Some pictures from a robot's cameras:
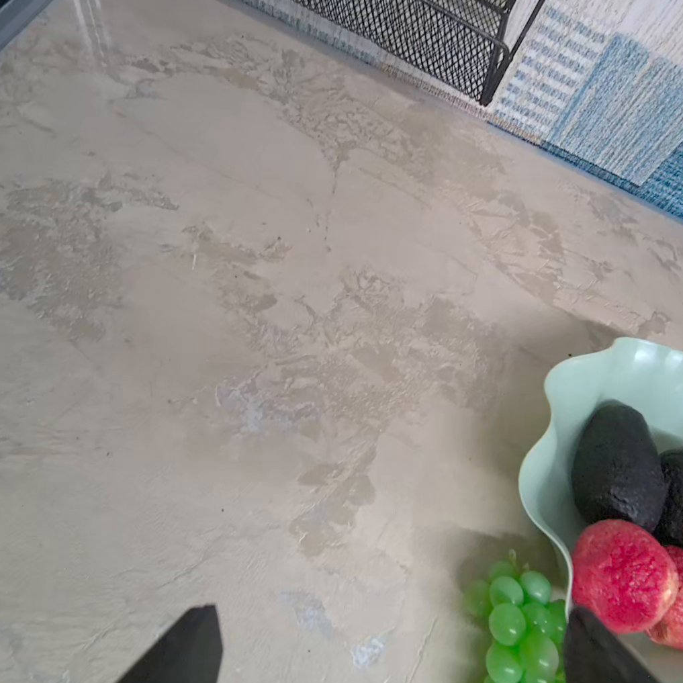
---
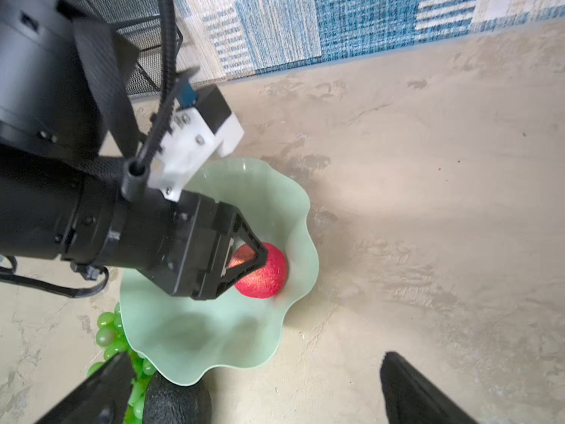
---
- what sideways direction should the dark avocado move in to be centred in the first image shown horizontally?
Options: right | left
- left
